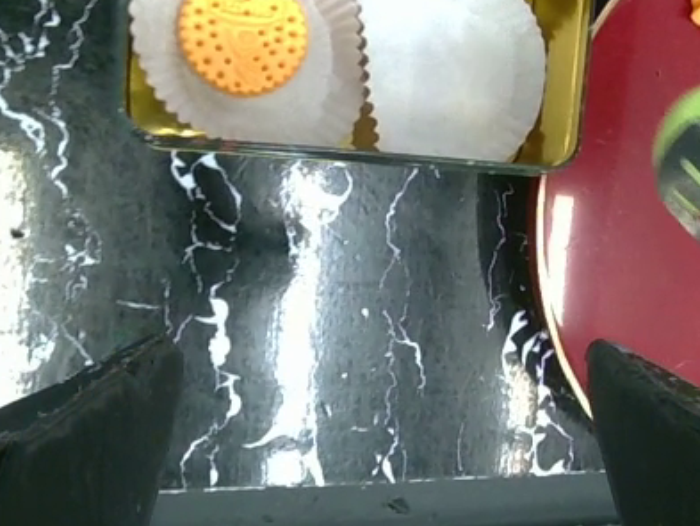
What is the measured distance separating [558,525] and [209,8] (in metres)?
0.309

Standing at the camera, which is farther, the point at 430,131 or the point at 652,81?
the point at 652,81

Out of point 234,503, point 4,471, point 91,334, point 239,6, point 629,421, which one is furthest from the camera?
point 234,503

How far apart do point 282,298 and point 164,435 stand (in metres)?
0.162

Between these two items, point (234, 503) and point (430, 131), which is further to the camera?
point (234, 503)

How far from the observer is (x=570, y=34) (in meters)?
0.278

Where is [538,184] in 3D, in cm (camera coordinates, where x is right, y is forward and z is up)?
(8.1, 29.4, 3.4)

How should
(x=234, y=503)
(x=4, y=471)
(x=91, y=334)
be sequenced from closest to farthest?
(x=4, y=471)
(x=91, y=334)
(x=234, y=503)

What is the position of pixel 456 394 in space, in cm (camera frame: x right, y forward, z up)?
(5.1, 32.9, -6.3)

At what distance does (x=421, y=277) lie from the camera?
1.039 ft

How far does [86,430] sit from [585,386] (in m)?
0.278

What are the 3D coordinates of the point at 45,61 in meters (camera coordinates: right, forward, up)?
(-0.114, 0.267, 0.075)

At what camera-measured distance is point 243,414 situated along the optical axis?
304 mm

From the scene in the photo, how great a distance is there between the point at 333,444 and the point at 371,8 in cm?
18.8

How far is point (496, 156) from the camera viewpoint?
301 millimetres

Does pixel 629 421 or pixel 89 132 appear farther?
pixel 89 132

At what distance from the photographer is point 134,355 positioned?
0.131 metres

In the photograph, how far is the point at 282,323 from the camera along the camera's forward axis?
0.304m

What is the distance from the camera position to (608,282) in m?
0.337

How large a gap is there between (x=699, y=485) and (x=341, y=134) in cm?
20.5

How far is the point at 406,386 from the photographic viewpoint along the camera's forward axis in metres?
0.322

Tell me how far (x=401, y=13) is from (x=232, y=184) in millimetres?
98

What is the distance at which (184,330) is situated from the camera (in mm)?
293
